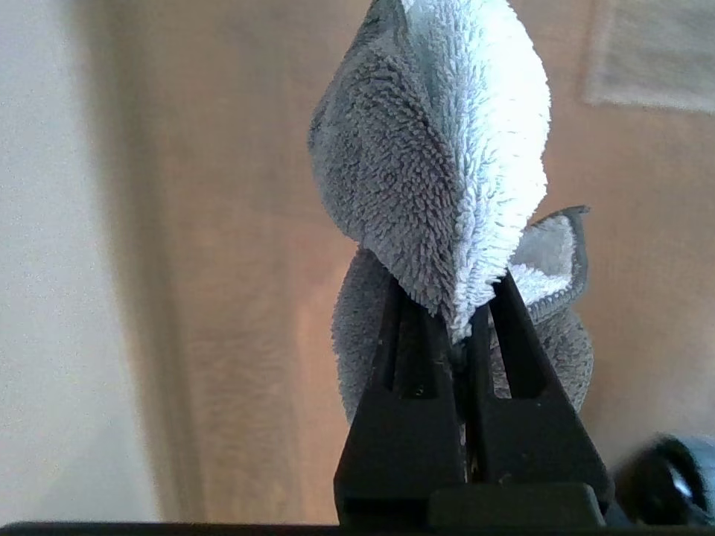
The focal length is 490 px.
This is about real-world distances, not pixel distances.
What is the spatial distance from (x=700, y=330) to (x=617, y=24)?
13.29 inches

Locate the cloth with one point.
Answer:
(434, 150)

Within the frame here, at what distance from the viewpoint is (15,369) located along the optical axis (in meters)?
0.361

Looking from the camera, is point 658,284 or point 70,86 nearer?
point 70,86

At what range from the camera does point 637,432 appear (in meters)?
0.563

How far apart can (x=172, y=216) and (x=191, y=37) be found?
16.9 cm

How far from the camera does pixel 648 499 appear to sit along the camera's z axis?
0.518 meters

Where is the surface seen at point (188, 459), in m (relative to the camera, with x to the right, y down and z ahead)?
(-0.207, 0.237, 0.615)

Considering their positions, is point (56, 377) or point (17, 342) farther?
point (56, 377)

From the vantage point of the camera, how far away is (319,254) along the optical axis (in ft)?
1.688

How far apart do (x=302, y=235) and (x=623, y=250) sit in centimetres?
33.1

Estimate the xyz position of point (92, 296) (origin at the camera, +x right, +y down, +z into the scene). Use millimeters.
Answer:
(-225, 25, 437)

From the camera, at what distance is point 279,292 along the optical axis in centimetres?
53.6

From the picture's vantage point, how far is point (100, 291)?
0.448m

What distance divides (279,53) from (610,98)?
29.8cm

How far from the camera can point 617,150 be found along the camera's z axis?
439mm

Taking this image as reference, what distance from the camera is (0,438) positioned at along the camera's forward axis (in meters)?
0.355

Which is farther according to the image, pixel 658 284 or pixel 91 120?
pixel 658 284
